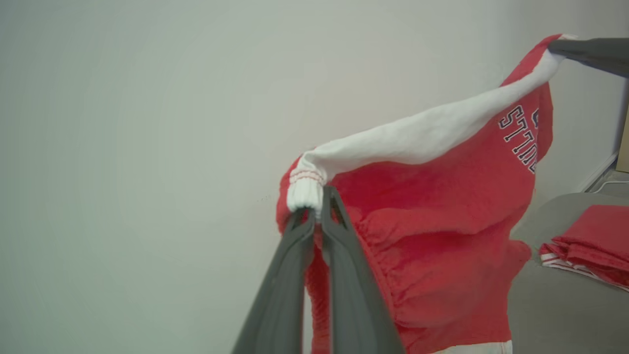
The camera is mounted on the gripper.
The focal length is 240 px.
In camera coordinates, the spot at pixel (249, 266) has a depth of 31.6 centimetres.
The distance between the lens and the spot at pixel (105, 27) is 23.3 centimetres.
The spot at pixel (109, 327) appears at a camera distance of 25.5 centimetres.
